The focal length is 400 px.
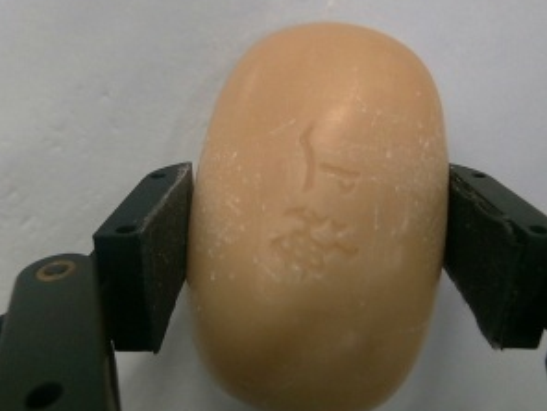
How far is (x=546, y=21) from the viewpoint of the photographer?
0.12 metres

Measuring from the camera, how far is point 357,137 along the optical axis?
0.267 ft

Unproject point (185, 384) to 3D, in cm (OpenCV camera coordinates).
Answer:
(-2.4, 4.8, 11.0)

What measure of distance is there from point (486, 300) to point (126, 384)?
9.3cm

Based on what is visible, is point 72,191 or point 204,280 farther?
point 72,191

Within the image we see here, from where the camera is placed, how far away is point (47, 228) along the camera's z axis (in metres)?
0.11

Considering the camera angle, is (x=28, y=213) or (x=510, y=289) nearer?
(x=510, y=289)

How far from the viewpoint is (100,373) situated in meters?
0.05

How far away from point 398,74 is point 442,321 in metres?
0.07

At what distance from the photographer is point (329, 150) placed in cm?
8.0

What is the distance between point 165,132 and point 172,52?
2.3 cm

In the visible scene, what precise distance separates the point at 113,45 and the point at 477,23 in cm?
10.7

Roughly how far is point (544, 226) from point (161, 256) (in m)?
0.07

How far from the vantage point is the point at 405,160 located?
0.08 metres

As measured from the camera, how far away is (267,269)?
0.259 ft

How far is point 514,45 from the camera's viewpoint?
0.377 ft

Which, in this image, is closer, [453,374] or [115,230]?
[115,230]

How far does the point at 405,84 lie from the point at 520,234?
41 millimetres

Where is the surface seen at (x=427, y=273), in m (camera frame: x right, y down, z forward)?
(0.033, 0.014, 0.085)

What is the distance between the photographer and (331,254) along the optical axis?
7.8cm

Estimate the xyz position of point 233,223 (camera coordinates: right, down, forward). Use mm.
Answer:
(-8, 4, 83)
